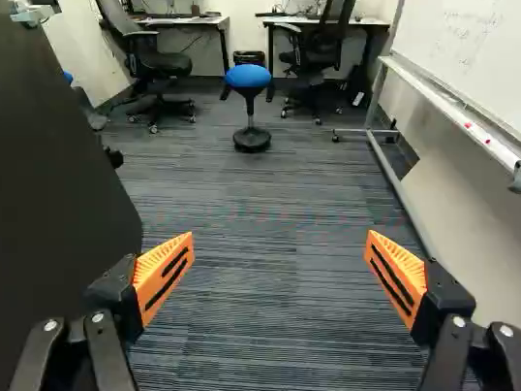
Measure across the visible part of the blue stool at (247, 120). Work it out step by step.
True size ≈ 61.2 cm
Opposite edges: (247, 64), (247, 151)
Size in the image = 151 - 64 = 87 px
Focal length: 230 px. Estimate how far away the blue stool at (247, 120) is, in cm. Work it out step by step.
Distance = focal length × true size / size in the image = 230 × 61.2 / 87 = 161.8 cm
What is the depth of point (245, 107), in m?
2.543
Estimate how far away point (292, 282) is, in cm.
106.7
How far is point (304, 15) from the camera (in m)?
2.489
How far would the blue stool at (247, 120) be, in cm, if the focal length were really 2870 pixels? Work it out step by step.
Distance = focal length × true size / size in the image = 2870 × 61.2 / 87 = 2018.9 cm
